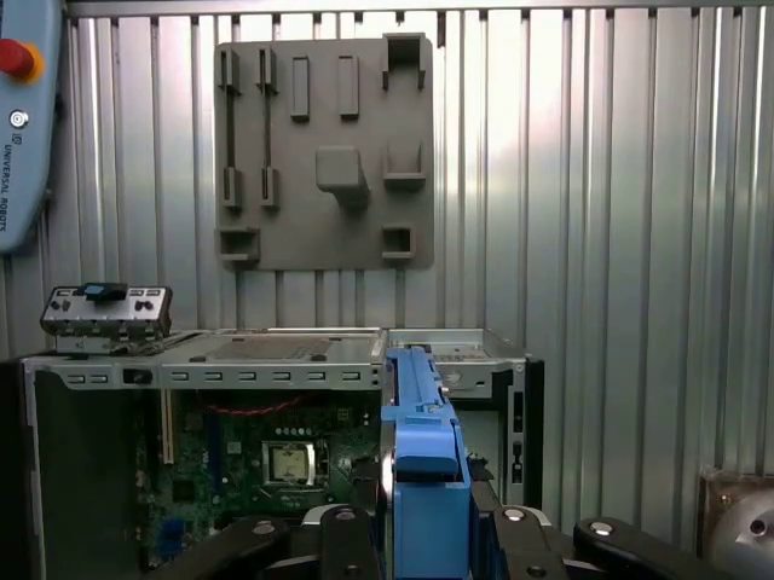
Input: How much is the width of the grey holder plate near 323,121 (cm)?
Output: 20.6 centimeters
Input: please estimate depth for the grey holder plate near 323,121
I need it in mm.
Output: 452 millimeters
